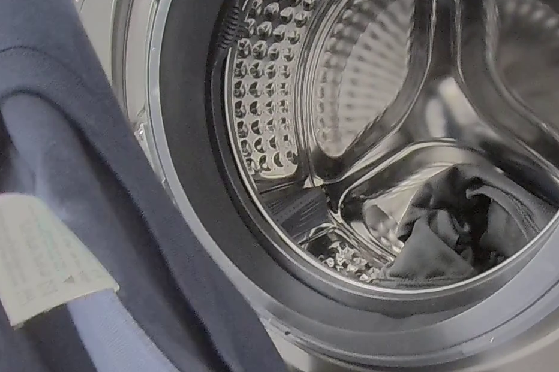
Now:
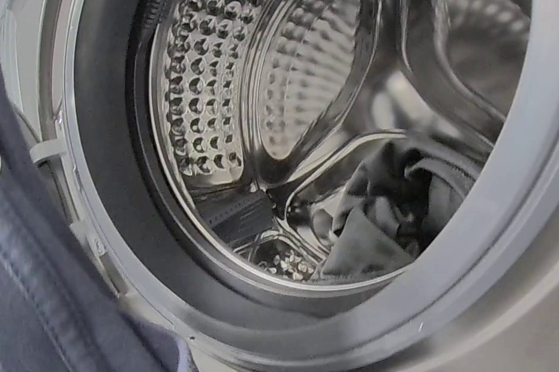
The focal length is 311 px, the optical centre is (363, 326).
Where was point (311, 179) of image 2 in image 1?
[365, 178]
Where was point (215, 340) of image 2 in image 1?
[307, 335]
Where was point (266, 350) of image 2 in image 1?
[357, 346]
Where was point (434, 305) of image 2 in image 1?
[501, 325]
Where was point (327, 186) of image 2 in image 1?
[381, 185]
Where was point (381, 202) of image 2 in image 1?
[442, 214]
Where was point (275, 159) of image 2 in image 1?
[330, 157]
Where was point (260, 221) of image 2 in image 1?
[317, 216]
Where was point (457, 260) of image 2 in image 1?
[522, 296]
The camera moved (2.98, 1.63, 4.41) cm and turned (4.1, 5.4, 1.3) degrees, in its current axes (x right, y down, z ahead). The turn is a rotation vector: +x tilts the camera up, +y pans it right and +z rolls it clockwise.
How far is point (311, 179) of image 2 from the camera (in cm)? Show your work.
Match in image 1: (365, 178)
Lens distortion: too large to triangulate
Depth by eye ≈ 42.6 cm
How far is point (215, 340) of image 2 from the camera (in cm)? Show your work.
Match in image 1: (307, 335)
Lens distortion: too large to triangulate
Depth by eye ≈ 18.8 cm
